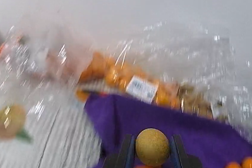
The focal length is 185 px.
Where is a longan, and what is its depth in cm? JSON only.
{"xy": [152, 146], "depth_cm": 11.1}
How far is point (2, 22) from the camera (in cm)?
34.5
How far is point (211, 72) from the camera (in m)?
0.42
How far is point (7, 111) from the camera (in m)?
0.20
